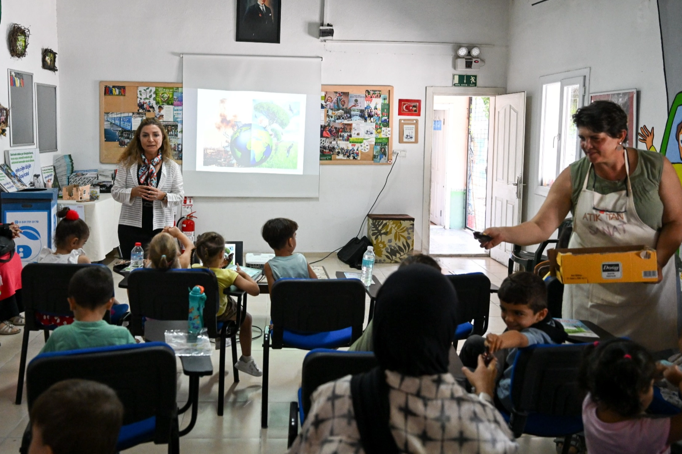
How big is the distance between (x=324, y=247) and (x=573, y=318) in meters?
5.03

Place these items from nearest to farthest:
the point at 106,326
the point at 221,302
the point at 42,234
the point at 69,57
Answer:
the point at 106,326, the point at 221,302, the point at 42,234, the point at 69,57

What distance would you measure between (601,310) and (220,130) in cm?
543

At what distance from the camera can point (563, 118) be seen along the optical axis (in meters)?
6.14

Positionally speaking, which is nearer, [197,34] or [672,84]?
[672,84]

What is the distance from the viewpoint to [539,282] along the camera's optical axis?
2.34 metres

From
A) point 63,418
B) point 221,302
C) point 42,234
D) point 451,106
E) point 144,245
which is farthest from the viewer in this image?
point 451,106

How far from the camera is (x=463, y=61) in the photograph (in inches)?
289

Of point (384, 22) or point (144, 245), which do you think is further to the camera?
point (384, 22)

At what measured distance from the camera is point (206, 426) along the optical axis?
300 centimetres

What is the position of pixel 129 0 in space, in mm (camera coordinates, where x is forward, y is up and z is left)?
(6961, 2585, 2413)

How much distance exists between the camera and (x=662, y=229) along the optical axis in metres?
2.51

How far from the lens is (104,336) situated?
7.46ft

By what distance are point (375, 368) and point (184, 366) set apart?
3.91 ft

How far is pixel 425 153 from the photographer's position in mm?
7555

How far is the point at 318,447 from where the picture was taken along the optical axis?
120cm

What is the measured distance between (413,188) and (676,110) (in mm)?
3685

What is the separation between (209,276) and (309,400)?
46.9 inches

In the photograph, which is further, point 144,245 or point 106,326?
point 144,245

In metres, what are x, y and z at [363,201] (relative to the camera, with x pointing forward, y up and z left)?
(7.57, 0.32, -0.28)

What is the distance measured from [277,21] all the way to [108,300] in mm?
5462

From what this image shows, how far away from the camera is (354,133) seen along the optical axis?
7.39m

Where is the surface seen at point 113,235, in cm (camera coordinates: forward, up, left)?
(662, -9, 247)
